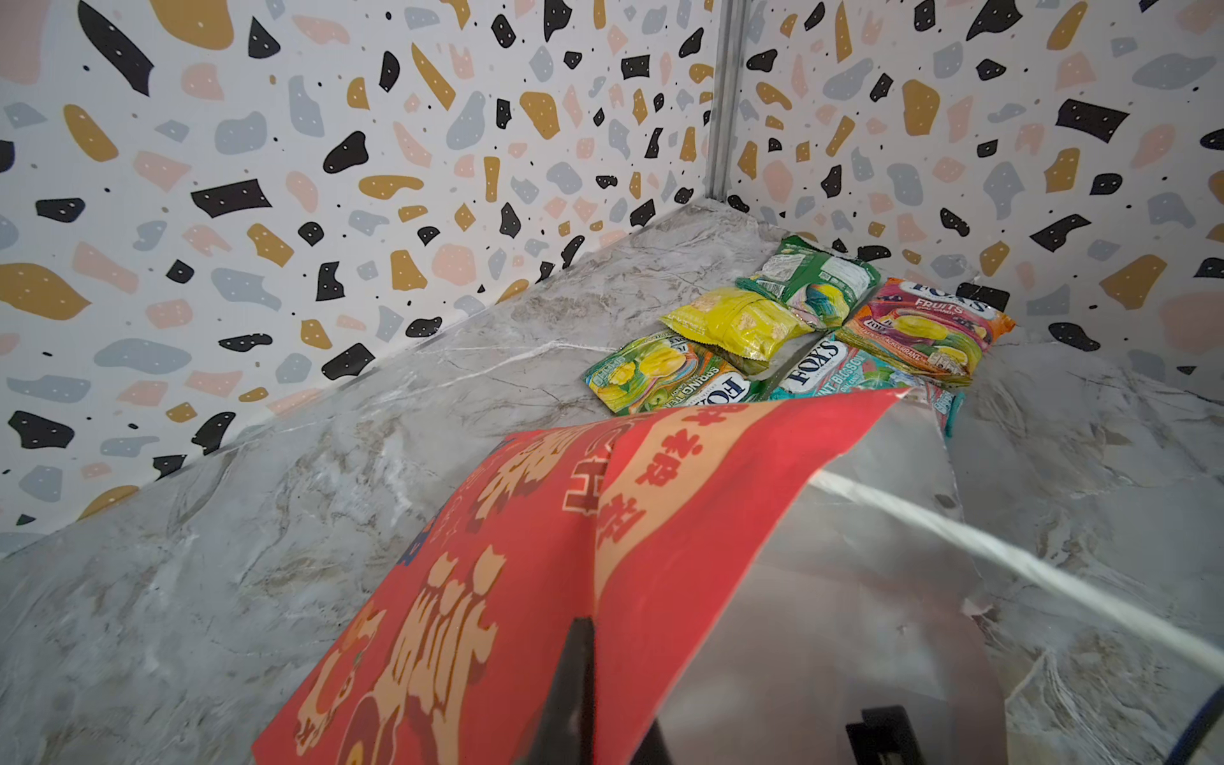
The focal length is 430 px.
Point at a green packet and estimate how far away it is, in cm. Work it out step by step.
Position in the image: (660, 373)
Opposite edges: (584, 379), (731, 363)
Size in the image = √((731 - 584)² + (379 - 363)²) = 148 px
True size ≈ 15.6 cm
Depth = focal length · true size / size in the image = 430 · 15.6 / 148 = 45.3 cm
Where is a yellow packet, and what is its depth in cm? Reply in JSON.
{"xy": [733, 320], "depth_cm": 46.2}
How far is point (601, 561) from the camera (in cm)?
10.4
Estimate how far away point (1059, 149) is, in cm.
44.9
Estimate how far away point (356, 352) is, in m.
0.540
